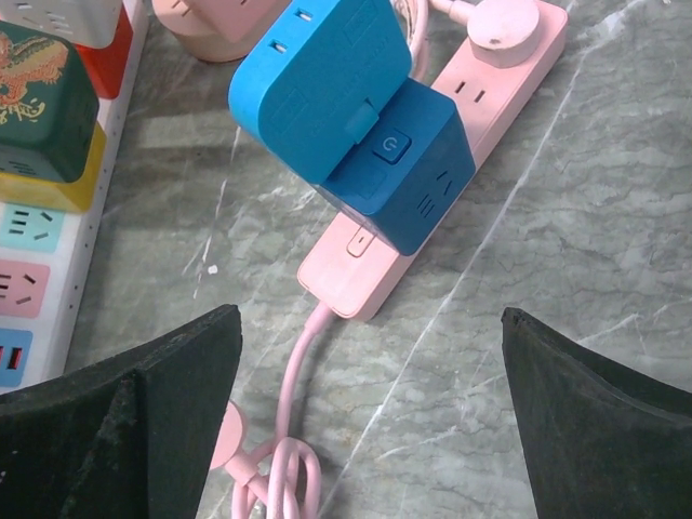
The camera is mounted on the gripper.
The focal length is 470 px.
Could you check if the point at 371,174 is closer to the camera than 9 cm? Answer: no
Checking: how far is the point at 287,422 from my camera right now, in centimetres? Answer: 25.9
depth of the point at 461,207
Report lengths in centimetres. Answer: 26.2
